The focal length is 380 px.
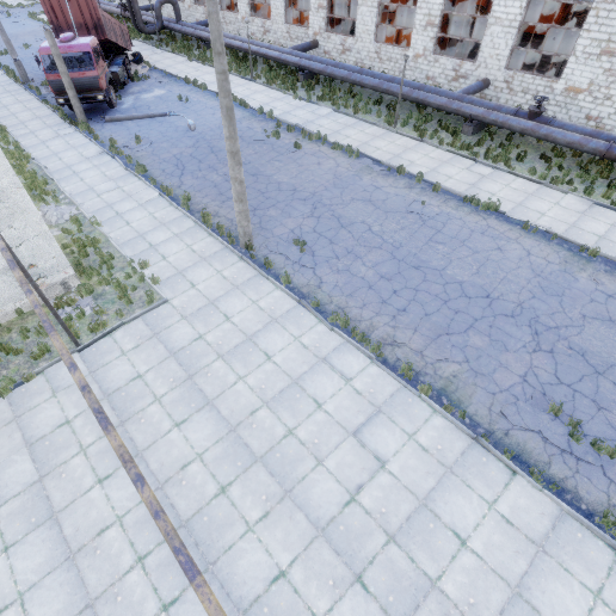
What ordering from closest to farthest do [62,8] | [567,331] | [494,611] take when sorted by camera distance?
[494,611], [567,331], [62,8]

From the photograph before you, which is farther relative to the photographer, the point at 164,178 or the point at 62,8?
the point at 62,8

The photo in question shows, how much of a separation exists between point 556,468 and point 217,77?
12400 millimetres

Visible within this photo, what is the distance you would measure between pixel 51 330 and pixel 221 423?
492cm

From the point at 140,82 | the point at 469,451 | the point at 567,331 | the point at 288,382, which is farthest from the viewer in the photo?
the point at 140,82

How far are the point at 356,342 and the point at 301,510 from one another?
472 centimetres

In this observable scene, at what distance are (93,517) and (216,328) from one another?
5.51 m

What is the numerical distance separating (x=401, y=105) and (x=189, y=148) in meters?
12.7

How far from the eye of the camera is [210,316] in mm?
11696

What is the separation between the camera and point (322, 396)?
9.87 meters

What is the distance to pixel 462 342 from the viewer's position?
1110cm

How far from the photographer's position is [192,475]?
848 cm

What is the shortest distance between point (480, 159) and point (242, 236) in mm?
12189

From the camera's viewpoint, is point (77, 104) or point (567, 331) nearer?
point (567, 331)

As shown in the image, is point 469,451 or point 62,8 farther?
point 62,8

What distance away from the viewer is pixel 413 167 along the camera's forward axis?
17.8 metres

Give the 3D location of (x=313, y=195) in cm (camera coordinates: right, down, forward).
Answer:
(19, -483, 1639)

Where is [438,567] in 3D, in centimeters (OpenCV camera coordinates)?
(246, 494, 745)

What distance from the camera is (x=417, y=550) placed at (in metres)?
7.62

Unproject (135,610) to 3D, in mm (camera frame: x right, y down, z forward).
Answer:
(-3185, 5573, 6835)

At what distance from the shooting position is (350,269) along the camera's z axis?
43.3 feet

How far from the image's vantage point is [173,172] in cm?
1790

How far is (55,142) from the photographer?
20361 mm
